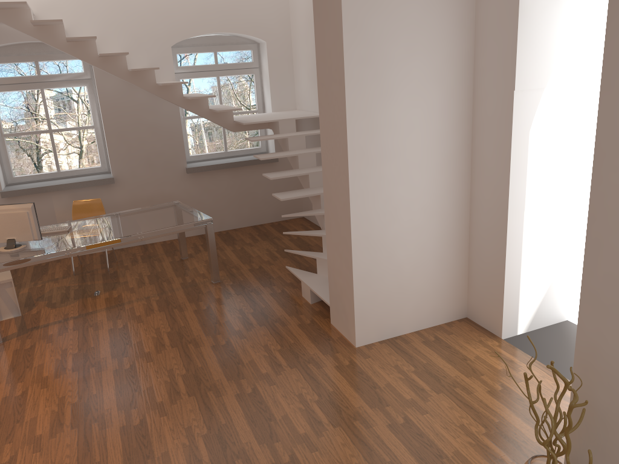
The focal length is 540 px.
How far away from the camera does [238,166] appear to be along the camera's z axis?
7654 millimetres

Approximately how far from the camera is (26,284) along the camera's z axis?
249 inches

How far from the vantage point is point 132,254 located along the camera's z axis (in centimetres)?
711

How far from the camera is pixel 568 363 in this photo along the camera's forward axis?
187 inches

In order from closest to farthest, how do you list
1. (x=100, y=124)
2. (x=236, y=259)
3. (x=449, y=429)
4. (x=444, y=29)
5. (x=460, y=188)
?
(x=449, y=429) → (x=444, y=29) → (x=460, y=188) → (x=236, y=259) → (x=100, y=124)

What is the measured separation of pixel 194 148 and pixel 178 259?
10.8 feet

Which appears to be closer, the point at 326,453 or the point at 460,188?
the point at 326,453

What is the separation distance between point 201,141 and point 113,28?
304cm

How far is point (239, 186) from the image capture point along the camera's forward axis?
782 cm

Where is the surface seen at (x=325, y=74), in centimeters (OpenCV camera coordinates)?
(12, -120, 408)

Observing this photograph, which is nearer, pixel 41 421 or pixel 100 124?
pixel 41 421

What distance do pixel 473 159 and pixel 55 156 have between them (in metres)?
5.45

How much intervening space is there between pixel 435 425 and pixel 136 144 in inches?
212

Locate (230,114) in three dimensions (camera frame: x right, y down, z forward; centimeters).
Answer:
(-101, -150, 683)

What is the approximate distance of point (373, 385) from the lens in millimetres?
3905

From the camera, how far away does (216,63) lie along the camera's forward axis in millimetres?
7579

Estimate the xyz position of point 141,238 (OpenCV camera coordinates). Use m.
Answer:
(-1.70, 0.06, 5.43)

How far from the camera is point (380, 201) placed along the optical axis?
164 inches

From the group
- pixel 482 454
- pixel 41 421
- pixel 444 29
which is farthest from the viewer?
pixel 444 29

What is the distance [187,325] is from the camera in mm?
5016

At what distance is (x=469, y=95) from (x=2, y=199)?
5696 millimetres

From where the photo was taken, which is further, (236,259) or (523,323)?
(236,259)

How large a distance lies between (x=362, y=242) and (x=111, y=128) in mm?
4308
